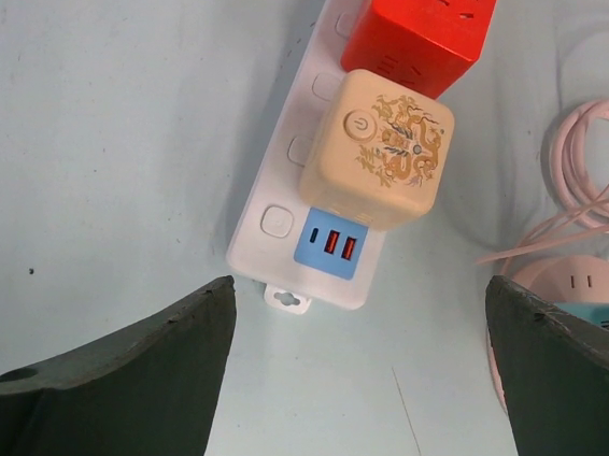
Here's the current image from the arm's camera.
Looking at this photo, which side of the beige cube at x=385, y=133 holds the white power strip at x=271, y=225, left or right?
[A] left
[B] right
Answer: [A] left
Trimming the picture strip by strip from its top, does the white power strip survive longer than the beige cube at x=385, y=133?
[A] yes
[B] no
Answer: [A] yes
